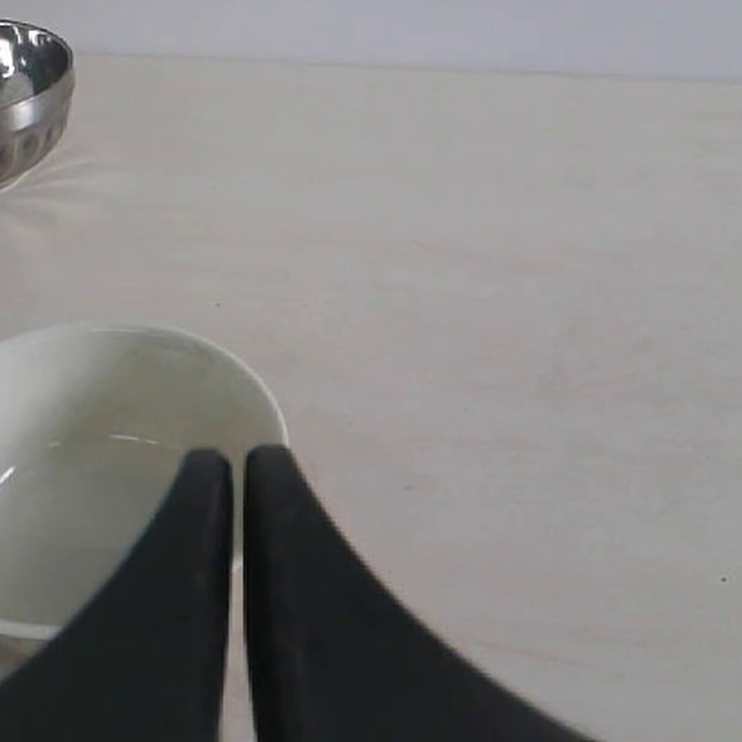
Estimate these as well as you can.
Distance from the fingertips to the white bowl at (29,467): 24.3 centimetres.
